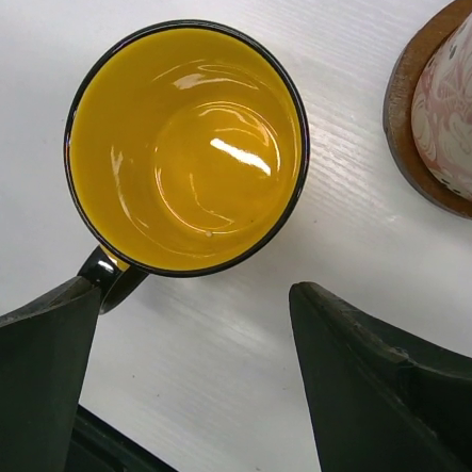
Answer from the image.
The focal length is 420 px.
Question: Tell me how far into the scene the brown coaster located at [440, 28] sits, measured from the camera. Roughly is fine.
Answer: ~19 cm.

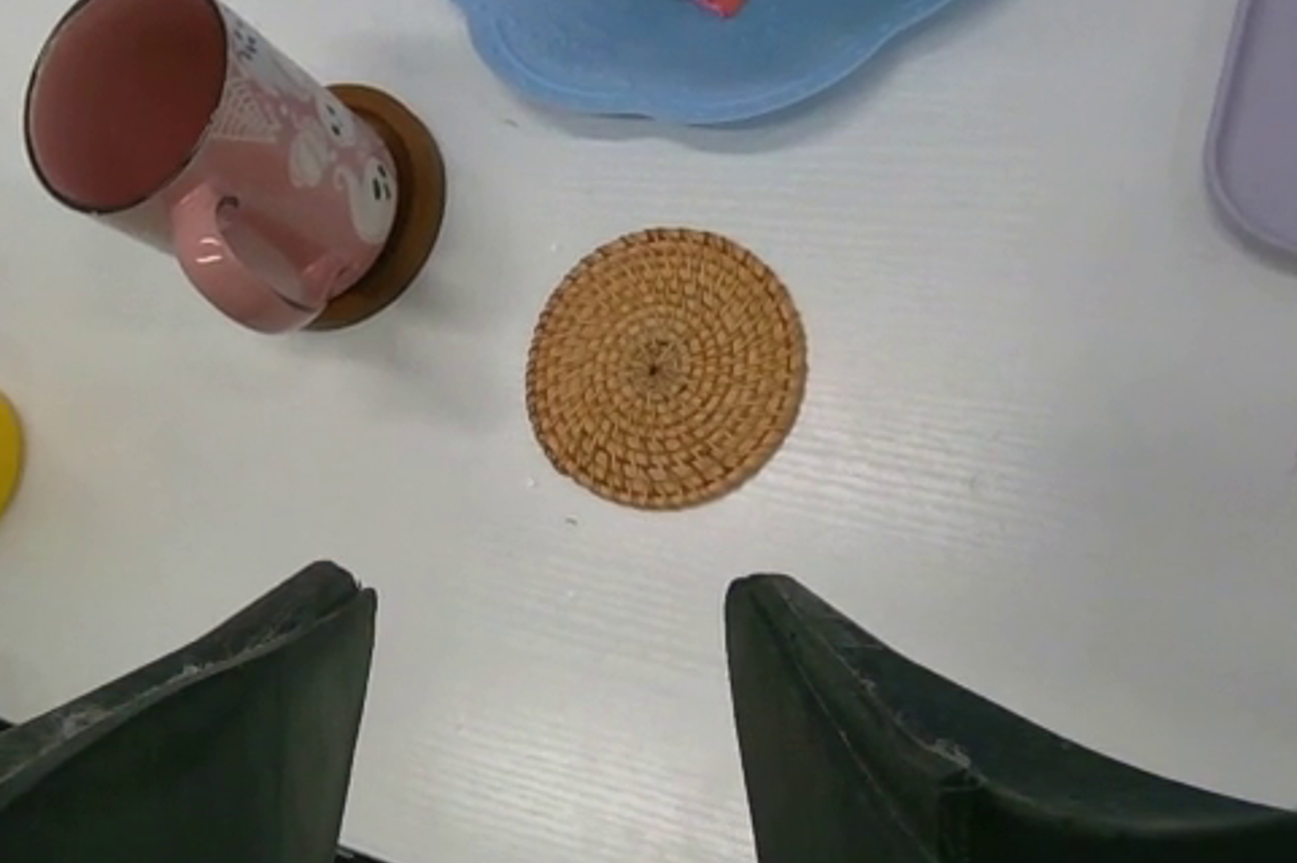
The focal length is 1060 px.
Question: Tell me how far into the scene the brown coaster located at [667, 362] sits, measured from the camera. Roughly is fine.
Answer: ~39 cm.

